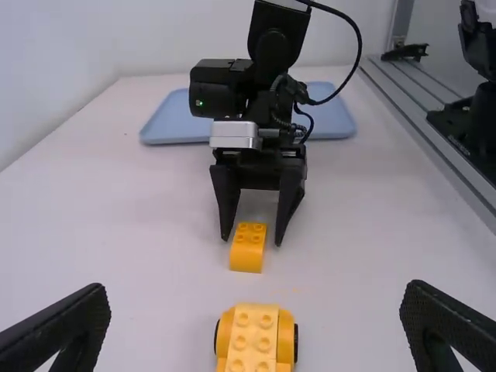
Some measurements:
1. you're the gripper. is the small yellow block at (246,249) less than 4 in from your fingertips?
No
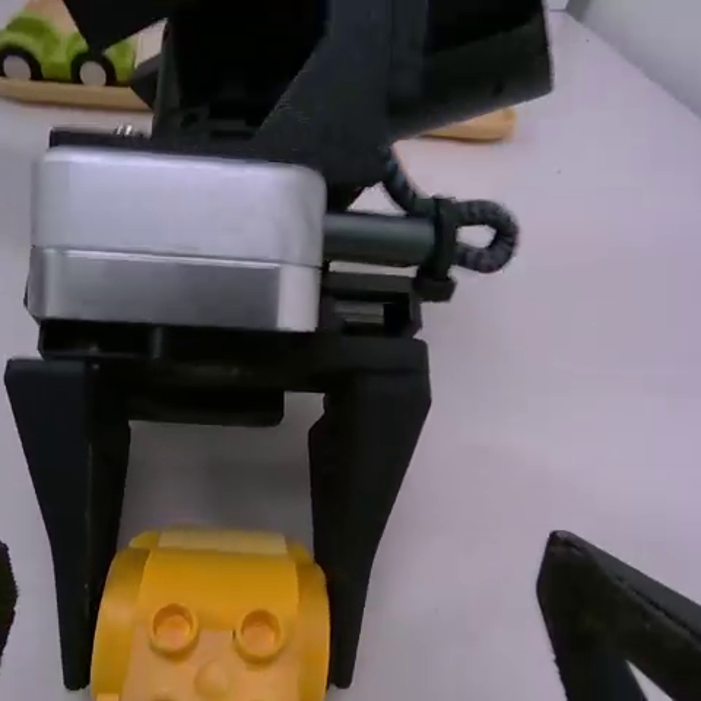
2. you're the gripper. is the yellow block at (215,614) less than 0.9 in from your fingertips?
No
